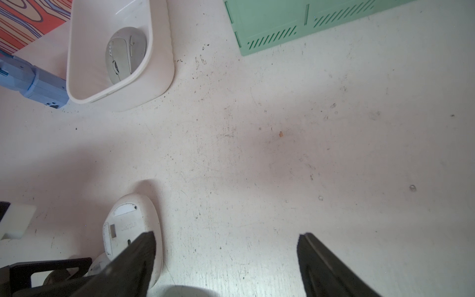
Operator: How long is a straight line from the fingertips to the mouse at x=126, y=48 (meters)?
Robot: Around 0.316 m, I'd say.
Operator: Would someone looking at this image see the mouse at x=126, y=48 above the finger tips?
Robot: Yes.
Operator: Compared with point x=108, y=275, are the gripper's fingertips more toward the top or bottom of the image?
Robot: The gripper's fingertips are closer to the top edge than point x=108, y=275.
